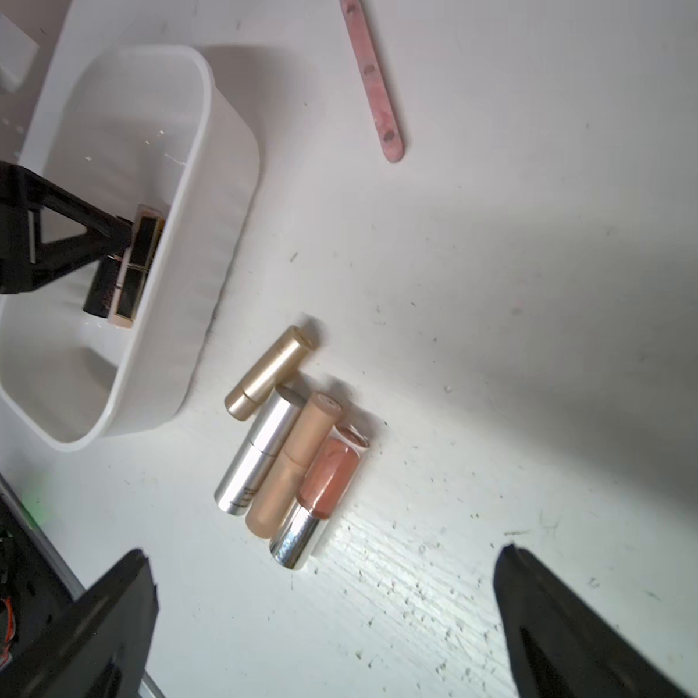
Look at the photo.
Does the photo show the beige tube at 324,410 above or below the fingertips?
above
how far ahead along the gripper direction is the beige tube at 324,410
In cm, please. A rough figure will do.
11cm
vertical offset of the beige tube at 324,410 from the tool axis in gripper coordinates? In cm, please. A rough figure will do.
4cm down
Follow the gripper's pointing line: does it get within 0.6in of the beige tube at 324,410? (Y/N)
N
